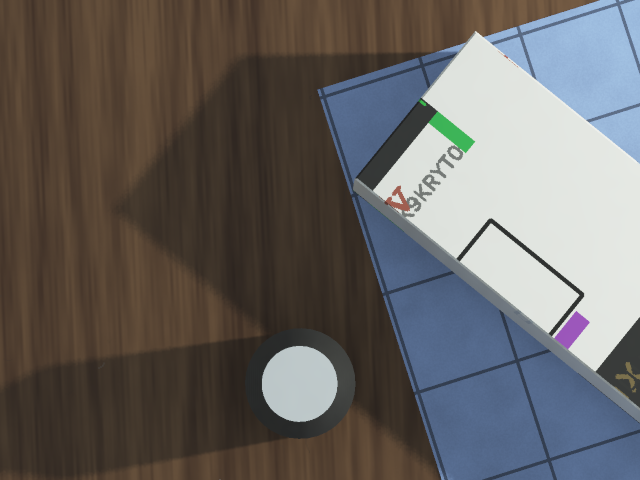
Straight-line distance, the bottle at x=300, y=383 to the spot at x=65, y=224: six inches.
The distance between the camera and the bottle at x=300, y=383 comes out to thirty-eight inches.
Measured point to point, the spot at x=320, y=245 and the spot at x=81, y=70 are five inches apart.
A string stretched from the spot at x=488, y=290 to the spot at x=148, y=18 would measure eight inches.
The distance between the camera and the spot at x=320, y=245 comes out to forty-two inches.
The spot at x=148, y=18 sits forty-two inches from the camera.
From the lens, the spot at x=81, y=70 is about forty-two inches away.
